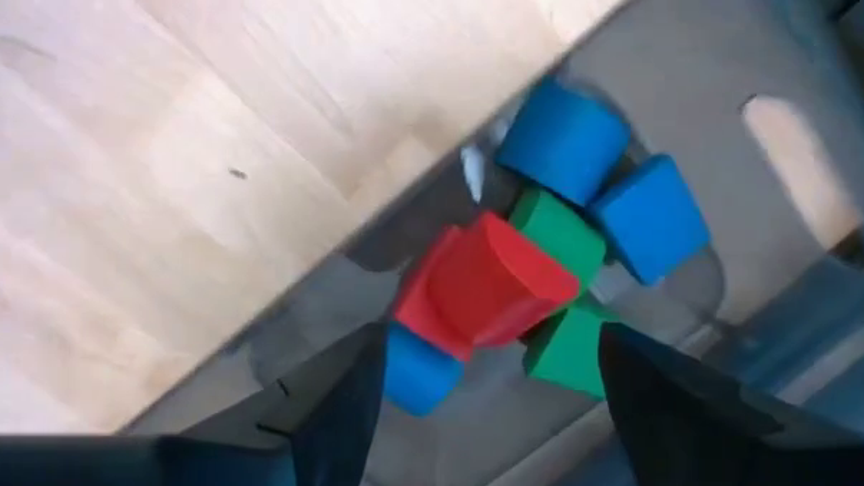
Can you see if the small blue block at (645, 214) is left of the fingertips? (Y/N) N.
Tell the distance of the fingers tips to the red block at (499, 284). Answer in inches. 1 inch.
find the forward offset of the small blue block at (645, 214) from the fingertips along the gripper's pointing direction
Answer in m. 0.06 meters.
